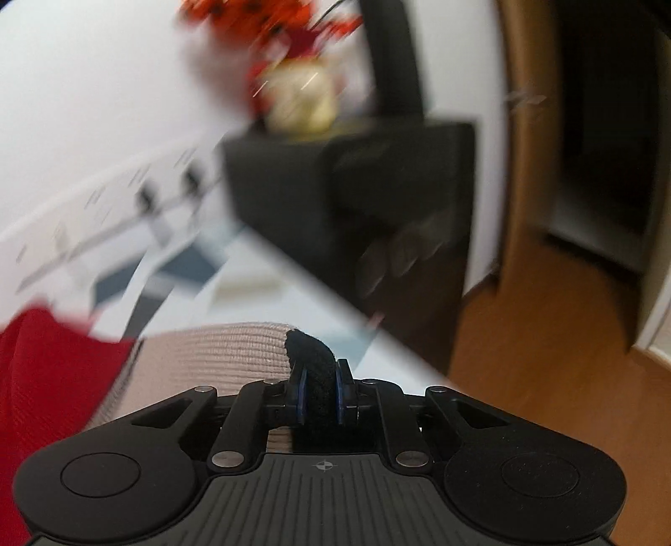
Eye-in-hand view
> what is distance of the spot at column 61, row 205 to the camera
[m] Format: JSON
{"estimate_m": 0.367}
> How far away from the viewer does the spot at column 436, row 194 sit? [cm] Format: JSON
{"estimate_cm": 38.5}
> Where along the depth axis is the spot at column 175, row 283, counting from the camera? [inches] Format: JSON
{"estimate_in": 15.0}
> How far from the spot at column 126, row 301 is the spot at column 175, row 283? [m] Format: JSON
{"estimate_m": 0.077}
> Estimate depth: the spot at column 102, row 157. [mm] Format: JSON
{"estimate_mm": 386}
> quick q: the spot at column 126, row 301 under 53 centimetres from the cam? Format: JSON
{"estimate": true}
